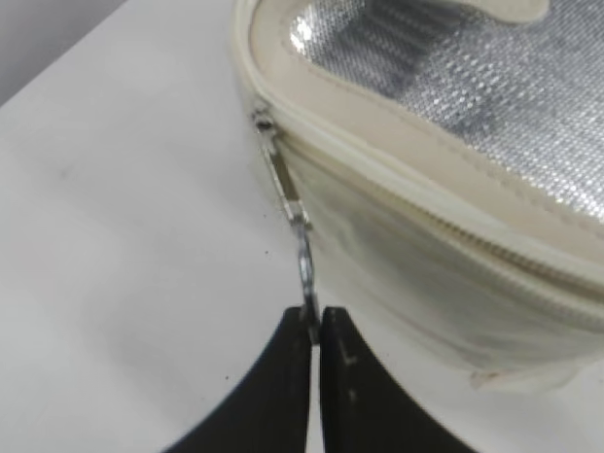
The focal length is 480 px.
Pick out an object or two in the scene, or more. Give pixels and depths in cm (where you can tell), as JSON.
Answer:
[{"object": "zipper track", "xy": [450, 222]}, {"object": "zipper slider", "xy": [264, 122], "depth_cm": 11.9}]

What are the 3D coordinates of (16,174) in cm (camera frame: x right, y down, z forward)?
(-18.5, -3.4, 31.3)

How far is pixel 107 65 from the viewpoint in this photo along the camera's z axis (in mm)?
347

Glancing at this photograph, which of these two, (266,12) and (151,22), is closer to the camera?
(266,12)

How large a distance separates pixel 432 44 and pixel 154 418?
200 millimetres

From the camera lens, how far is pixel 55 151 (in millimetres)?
317

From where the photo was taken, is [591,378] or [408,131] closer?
[408,131]

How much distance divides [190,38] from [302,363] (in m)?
0.312

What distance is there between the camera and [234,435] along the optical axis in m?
0.068

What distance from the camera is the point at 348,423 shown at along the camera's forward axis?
0.072m

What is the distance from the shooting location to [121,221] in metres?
0.283

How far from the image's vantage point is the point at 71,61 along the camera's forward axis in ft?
1.167

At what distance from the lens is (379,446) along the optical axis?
6.5 cm

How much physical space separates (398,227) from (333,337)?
0.030 meters

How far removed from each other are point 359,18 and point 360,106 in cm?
3.2

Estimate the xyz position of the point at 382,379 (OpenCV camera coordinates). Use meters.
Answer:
(0.014, 0.027, 0.085)

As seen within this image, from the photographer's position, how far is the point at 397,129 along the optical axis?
0.113m

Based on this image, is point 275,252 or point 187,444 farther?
point 275,252
